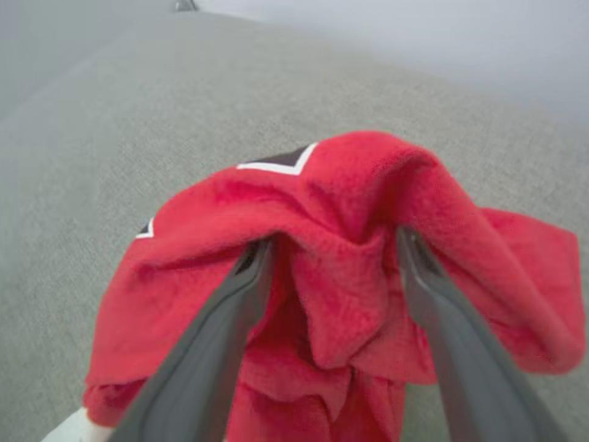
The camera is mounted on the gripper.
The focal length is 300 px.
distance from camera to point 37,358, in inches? Around 7.6 inches
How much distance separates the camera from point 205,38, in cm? Around 38.3 centimetres
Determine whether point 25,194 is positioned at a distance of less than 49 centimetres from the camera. Yes
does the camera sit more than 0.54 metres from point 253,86 No
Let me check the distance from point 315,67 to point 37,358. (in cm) Around 31.7 centimetres
